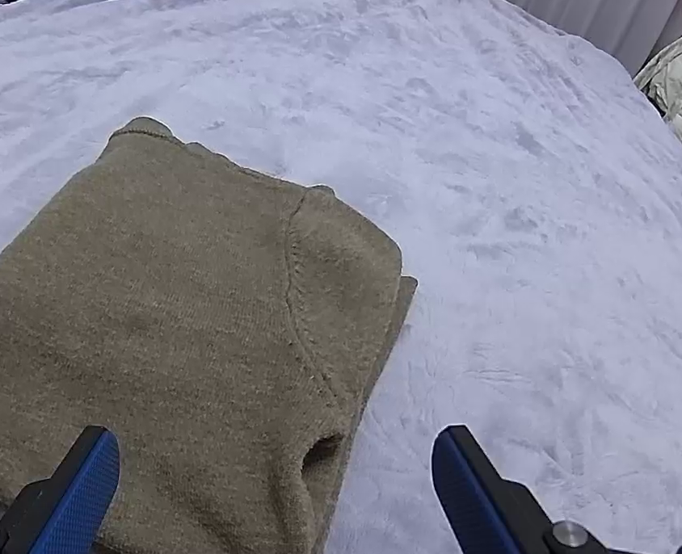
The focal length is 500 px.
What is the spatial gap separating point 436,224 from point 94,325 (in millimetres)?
294

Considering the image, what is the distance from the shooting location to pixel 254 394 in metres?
0.208

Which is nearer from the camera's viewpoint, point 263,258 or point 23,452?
point 23,452

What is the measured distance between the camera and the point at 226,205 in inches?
12.18

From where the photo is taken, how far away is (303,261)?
0.915ft

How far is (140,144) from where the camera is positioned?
31.5 cm

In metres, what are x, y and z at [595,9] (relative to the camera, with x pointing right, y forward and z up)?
(1.016, 1.533, 1.028)

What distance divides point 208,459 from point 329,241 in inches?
6.01

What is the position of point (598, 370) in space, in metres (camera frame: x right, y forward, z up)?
(0.199, 0.340, -0.067)

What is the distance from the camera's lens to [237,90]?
1.584 feet

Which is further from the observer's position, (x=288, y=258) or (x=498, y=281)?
(x=498, y=281)

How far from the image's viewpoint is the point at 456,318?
1.097 feet

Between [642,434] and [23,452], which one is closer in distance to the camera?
[23,452]

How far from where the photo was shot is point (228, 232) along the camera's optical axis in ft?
0.941

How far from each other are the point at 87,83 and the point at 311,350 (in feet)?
1.282

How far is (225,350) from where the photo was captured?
21.8 cm

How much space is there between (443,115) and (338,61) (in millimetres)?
150

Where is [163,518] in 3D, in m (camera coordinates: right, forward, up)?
(-0.066, 0.164, -0.092)

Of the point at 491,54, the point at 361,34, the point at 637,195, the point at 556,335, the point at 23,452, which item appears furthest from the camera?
the point at 491,54

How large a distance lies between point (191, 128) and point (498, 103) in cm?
43.0

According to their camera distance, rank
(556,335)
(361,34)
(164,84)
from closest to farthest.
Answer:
1. (556,335)
2. (164,84)
3. (361,34)

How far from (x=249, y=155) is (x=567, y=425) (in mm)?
325

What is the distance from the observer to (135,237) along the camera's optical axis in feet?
0.816
